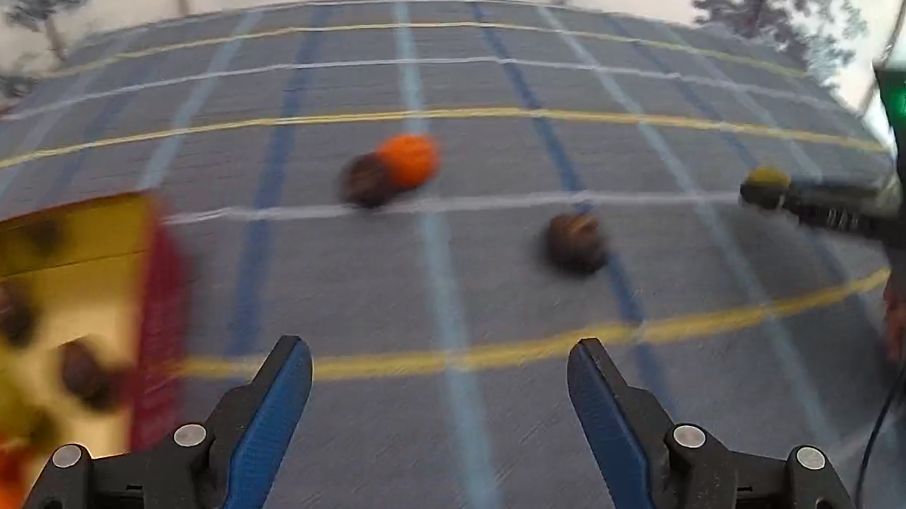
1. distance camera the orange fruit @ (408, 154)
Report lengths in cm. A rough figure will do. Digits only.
28
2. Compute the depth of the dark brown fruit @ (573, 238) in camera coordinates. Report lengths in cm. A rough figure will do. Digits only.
24
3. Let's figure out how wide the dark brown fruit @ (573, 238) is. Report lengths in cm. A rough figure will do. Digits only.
3
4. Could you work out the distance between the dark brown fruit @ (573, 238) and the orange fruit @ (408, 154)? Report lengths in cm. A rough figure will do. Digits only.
11
